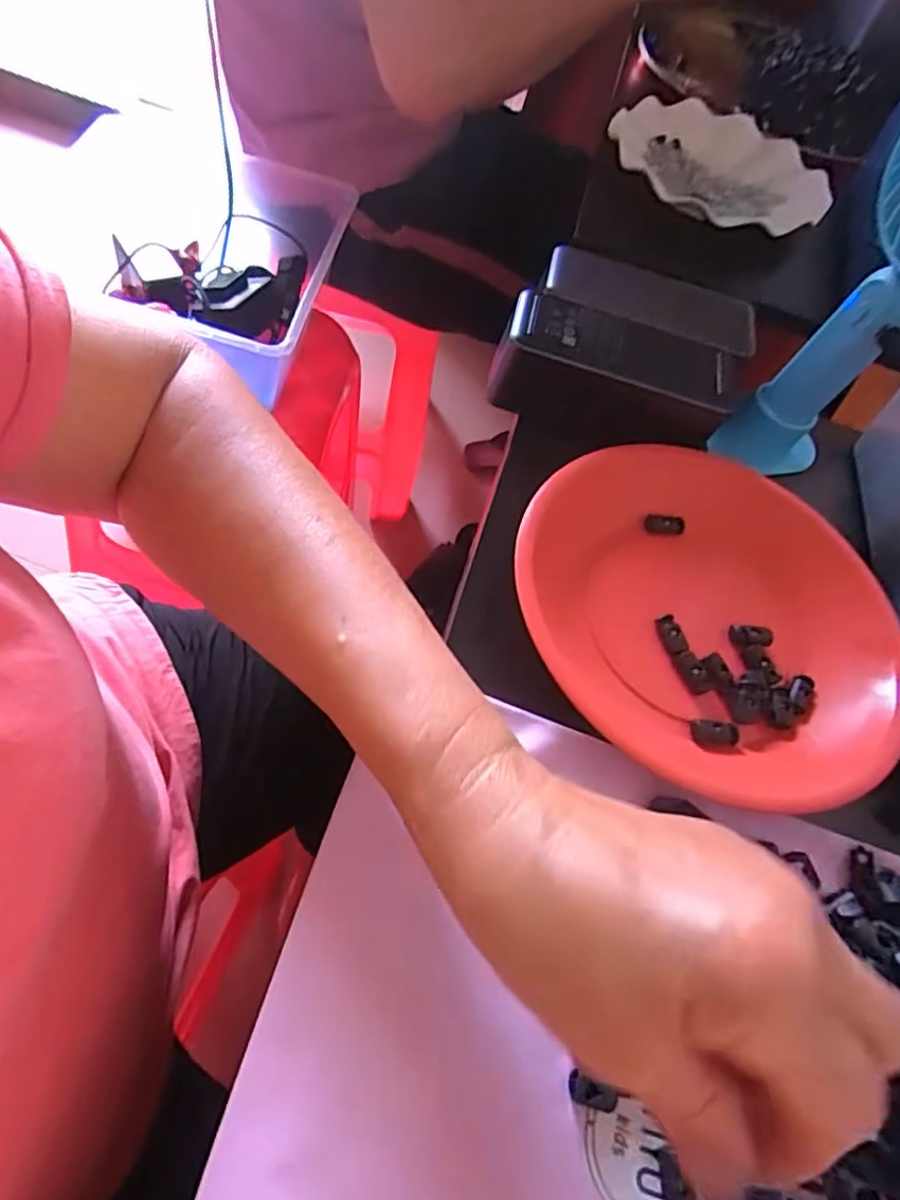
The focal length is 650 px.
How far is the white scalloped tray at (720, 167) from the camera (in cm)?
55.9
